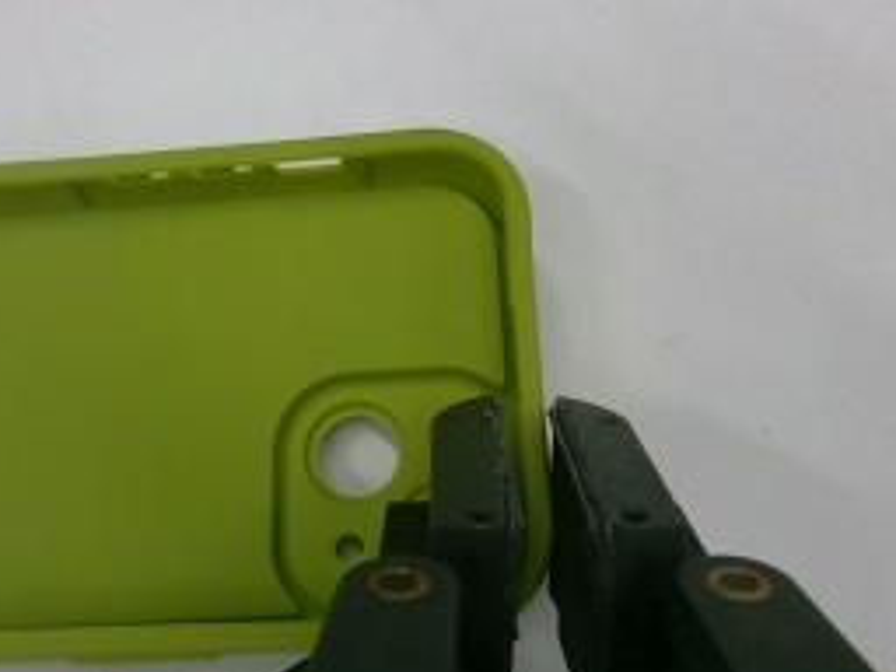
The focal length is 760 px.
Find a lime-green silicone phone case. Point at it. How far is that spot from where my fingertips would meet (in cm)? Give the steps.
Where the fingertips would meet: at (520, 474), depth ≈ 11.2 cm
Lime-green silicone phone case: at (57, 351), depth ≈ 10.9 cm
Forward = object depth - fingertip depth = 10.9 - 11.2 = -0.3 cm
Right of the fingertips ≈ -6.7 cm
Down from the fingertips ≈ -1.8 cm
Total distance = √(forward² + right² + down²) = √((-0.3)² + (-6.7)² + (-1.8)²) = 6.9 cm
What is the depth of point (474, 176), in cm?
10.6
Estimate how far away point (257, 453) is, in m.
0.10
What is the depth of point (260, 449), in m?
0.10
